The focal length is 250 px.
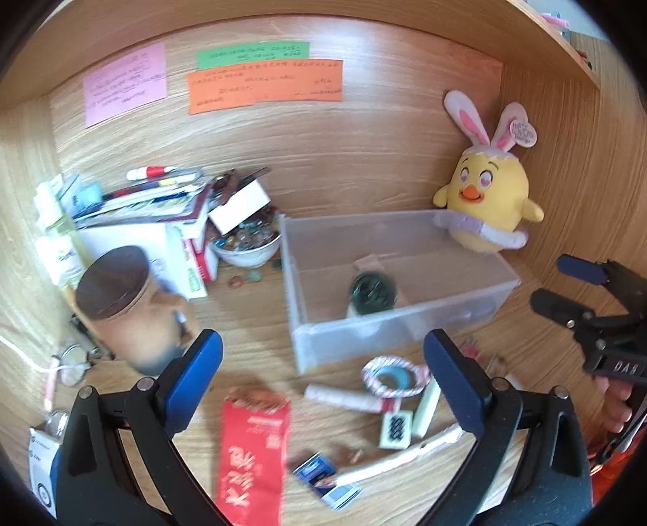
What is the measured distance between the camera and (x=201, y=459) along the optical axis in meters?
0.147

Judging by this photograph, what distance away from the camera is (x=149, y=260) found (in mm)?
206

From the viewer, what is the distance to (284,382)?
0.218 meters

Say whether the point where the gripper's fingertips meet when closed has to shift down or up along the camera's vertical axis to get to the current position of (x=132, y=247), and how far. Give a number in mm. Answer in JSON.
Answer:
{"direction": "up", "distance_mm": 49}

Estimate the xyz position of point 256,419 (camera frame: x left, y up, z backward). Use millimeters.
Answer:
(54, -126, -165)

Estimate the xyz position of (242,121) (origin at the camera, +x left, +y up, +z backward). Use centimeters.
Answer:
(10.8, 18.8, -28.5)

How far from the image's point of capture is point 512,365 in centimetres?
21.3

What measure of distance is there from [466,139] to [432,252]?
23.0cm

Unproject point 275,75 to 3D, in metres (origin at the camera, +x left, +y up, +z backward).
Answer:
(0.062, 0.242, -0.252)

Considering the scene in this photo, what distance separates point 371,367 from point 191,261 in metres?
0.232

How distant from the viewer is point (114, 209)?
0.208 meters

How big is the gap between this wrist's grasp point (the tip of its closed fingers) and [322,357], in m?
0.103

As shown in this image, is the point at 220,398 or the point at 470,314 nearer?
the point at 220,398

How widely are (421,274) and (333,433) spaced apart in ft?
0.786

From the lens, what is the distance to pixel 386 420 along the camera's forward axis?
174mm

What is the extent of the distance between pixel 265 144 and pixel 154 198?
0.168 m

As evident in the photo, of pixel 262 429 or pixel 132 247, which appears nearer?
pixel 262 429

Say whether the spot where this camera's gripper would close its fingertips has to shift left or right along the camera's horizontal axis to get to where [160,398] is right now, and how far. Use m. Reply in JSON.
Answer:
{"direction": "left", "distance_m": 0.052}

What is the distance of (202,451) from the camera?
6.06 inches

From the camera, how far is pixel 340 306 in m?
0.291

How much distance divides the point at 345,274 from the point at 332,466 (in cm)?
23.7

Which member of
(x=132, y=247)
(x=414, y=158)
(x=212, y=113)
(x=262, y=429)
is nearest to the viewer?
(x=262, y=429)

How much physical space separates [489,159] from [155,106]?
487 mm

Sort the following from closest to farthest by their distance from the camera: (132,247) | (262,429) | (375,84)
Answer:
(262,429) < (132,247) < (375,84)

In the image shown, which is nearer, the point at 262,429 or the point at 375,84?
the point at 262,429

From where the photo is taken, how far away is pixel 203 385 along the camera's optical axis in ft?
0.268

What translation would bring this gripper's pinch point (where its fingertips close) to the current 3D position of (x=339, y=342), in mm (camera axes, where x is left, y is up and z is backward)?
(-14, -34, -72)
